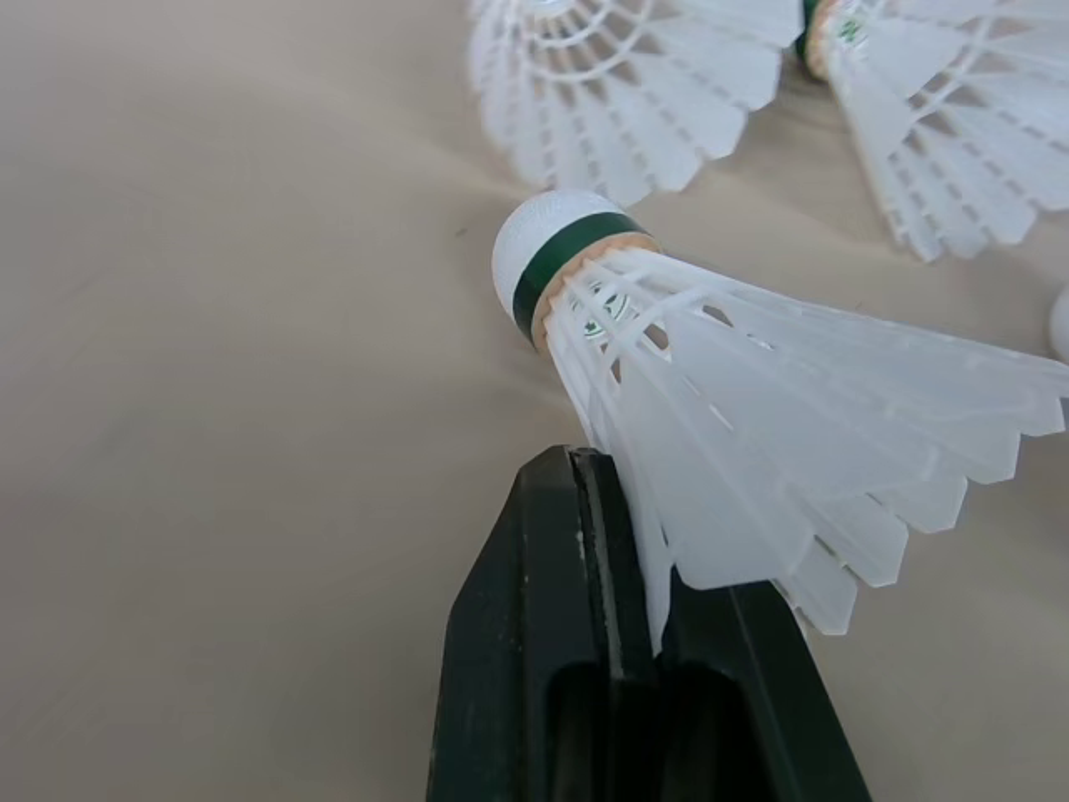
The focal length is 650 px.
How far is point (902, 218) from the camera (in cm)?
13.0
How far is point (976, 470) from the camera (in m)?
0.074
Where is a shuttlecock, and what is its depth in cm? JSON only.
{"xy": [610, 96], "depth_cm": 13.5}
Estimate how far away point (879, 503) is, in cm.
7.4
